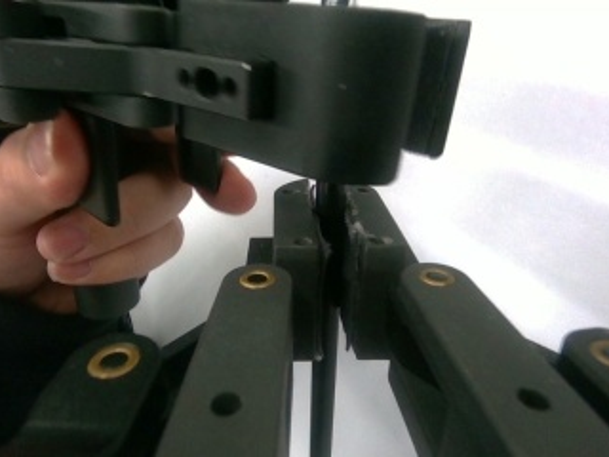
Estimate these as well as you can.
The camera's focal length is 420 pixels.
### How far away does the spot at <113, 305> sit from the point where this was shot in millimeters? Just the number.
173

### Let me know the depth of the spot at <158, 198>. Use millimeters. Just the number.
148

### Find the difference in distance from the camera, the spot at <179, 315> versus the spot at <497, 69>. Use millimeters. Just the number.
82

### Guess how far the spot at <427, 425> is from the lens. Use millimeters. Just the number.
66

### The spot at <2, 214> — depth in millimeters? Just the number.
131

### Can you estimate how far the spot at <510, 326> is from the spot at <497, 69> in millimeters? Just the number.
170

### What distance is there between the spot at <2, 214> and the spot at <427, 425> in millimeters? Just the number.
139

